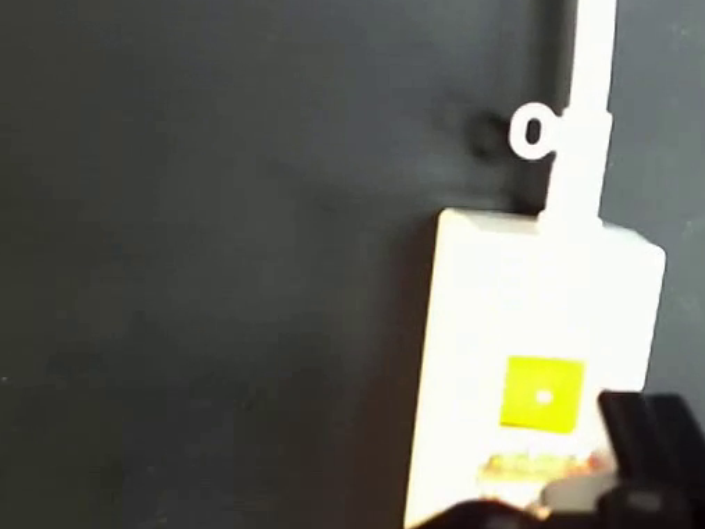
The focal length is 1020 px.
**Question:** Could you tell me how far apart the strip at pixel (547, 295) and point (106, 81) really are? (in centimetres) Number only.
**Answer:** 11.8

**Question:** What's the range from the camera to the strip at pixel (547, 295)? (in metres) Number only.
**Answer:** 0.244

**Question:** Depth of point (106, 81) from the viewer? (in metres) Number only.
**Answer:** 0.259

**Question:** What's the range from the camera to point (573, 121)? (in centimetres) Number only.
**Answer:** 25.4

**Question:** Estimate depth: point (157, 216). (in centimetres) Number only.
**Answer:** 26.6

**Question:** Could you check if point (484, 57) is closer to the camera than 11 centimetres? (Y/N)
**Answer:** N

